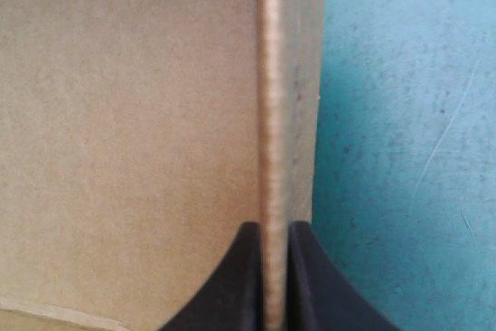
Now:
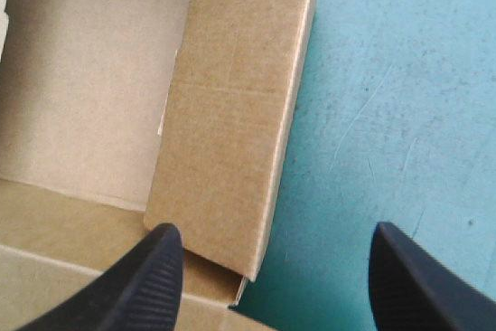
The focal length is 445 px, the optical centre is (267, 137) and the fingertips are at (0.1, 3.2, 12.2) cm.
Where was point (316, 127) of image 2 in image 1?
[377, 173]
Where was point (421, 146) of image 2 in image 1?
out of view
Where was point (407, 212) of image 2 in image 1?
out of view
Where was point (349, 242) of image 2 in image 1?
out of view
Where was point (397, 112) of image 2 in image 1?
[494, 138]
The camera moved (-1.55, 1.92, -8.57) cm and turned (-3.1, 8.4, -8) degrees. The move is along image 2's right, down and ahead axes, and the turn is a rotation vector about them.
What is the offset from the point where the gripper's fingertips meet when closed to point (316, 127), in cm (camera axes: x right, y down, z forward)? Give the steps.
Match in image 1: (377, 173)
Lens distortion: small
Without the rotation = (377, 173) rotated by (3.1, -8.4, 8) degrees = (305, 158)
Shift in y = 158 - 127 = 31 px
Pixels from centre = 158 - 137 = 21 px
Depth = (focal length * move down - pixels from centre * move ahead) / shift = (445 * 1.92 - 21 * (-8.57)) / 31 = (854.4 - (-179.97)) / 31 = 1034.37 / 31 = 33.4 cm
Right of the camera = (x - centre x) * depth / focal length = (316 - 267) * 33.4 / 445 = 3.7 cm
Down from the camera = (y - centre y) * depth / focal length = (127 - 137) * 33.4 / 445 = -0.8 cm
From the fingertips = (right, down, depth) - fingertips = (3.7, -0.8, 33.4) - (0.1, 3.2, 12.2) = (3.6, -4.0, 21.2) cm
Between the fingers? no
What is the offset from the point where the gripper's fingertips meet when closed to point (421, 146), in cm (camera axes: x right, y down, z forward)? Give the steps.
Match in image 1: out of view, so can't triangulate
Depth ~ 31.5 cm
Right of the camera = (x - centre x) * depth / focal length = (421 - 267) * 31.5 / 445 = 10.9 cm
Down from the camera = (y - centre y) * depth / focal length = (146 - 137) * 31.5 / 445 = 0.6 cm
From the fingertips = (right, down, depth) - fingertips = (10.9, 0.6, 31.5) - (0.1, 3.2, 12.2) = (10.8, -2.6, 19.3) cm
Between the fingers? no
